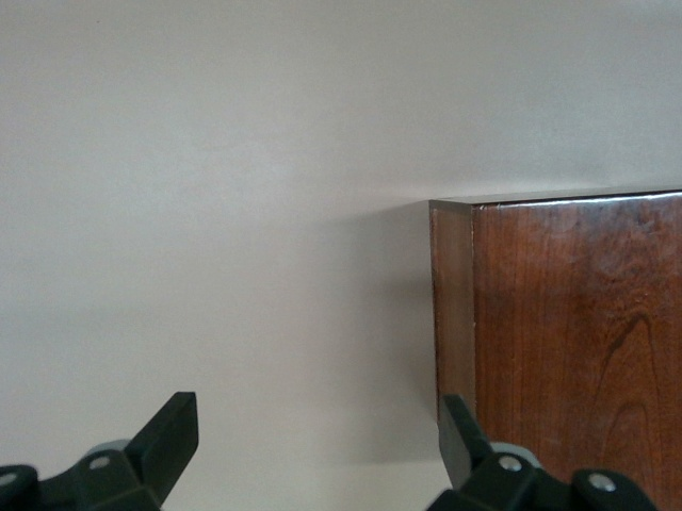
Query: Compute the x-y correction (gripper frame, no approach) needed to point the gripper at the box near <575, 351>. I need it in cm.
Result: Right: 23.2 cm, down: 4.6 cm.
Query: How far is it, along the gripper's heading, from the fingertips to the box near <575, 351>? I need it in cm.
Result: Roughly 22.6 cm.
